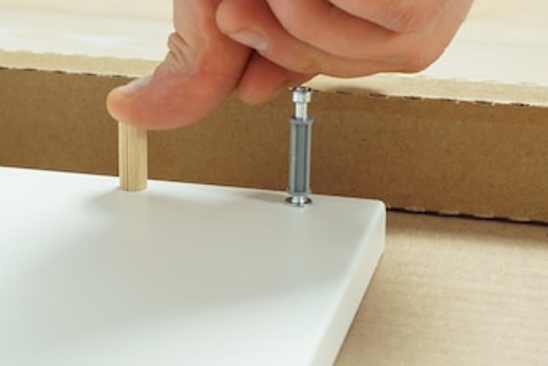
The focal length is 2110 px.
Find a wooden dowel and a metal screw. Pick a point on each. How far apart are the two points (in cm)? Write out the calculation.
Wooden dowel: pixel (133, 158), depth ≈ 61.8 cm
Metal screw: pixel (300, 150), depth ≈ 61.0 cm
Gap across the image ≈ 4.8 cm
Depth gap = 61.8 − 61.0 = 0.8 cm
Straight-line distance = √(gap across the image² + depth gap²) = √(4.8² + 0.8²) = 4.9 cm
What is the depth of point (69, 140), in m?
0.67
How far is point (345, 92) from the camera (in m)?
0.64
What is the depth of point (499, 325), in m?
0.57
